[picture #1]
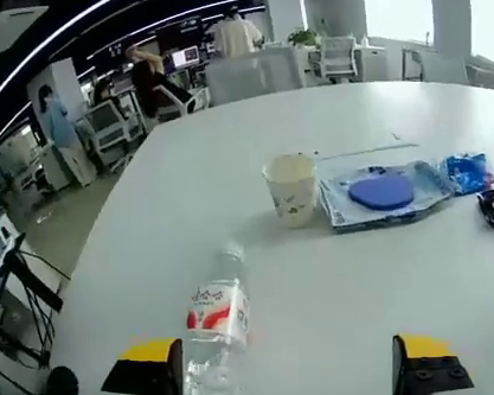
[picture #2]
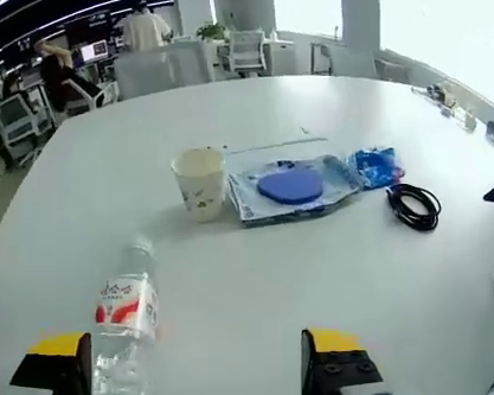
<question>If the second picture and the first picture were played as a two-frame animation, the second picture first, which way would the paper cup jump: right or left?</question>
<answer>right</answer>
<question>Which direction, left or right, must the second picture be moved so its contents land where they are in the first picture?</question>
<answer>right</answer>
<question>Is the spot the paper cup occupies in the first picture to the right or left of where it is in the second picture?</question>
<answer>right</answer>
